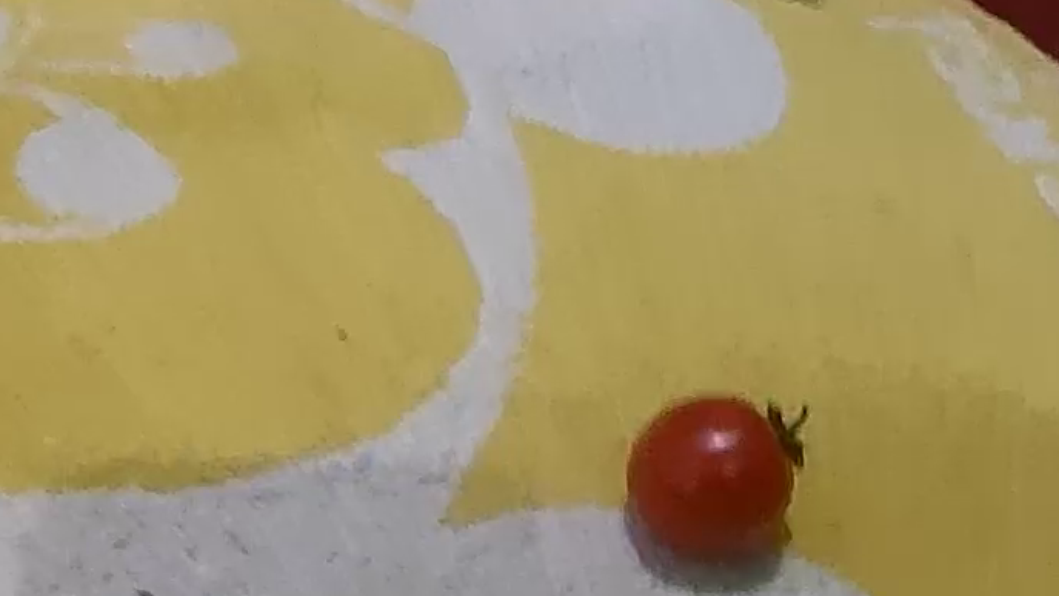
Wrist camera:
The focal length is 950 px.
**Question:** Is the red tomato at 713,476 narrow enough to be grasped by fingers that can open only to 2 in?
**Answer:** Yes

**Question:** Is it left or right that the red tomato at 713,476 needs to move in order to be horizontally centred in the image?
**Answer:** left

